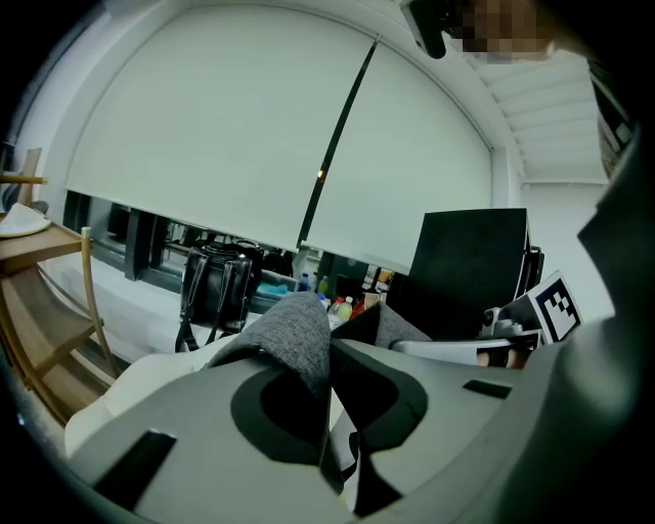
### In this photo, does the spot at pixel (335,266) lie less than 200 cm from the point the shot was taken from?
yep

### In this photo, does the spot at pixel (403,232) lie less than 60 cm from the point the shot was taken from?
nope

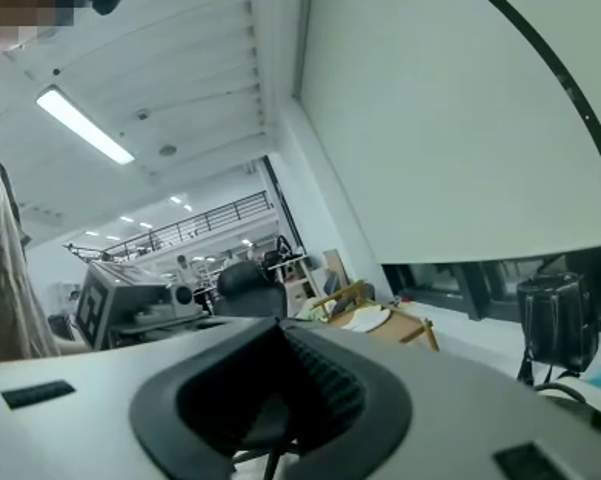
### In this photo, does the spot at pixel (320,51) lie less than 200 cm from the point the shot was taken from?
yep

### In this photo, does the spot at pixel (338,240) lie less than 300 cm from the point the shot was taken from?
yep

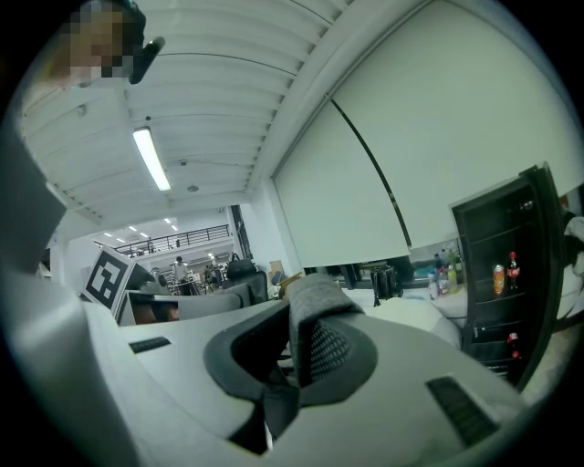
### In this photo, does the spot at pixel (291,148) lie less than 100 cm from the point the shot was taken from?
nope

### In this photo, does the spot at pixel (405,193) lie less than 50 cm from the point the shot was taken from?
nope

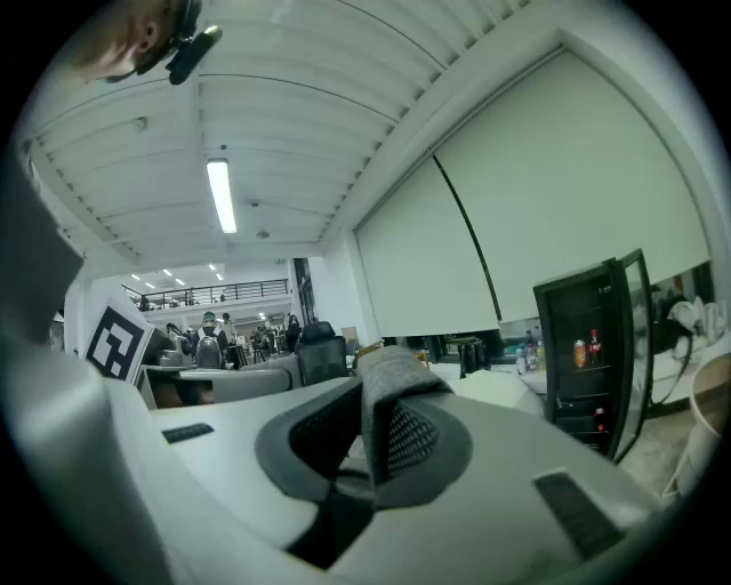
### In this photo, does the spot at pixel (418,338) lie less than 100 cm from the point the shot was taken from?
nope

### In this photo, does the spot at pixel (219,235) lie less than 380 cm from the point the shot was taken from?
yep

